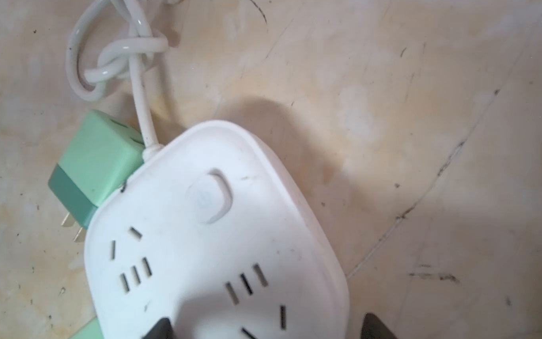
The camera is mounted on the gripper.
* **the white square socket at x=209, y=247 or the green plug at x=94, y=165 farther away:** the green plug
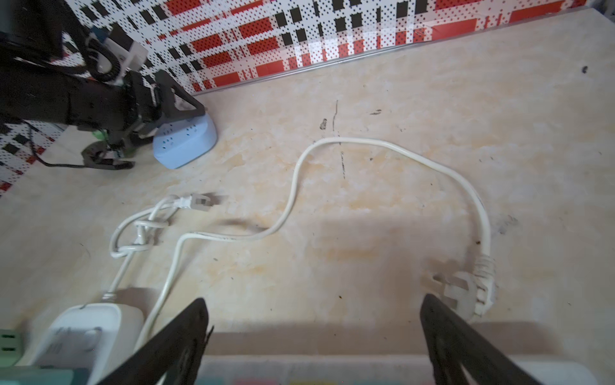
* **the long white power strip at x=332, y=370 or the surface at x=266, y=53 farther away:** the surface at x=266, y=53
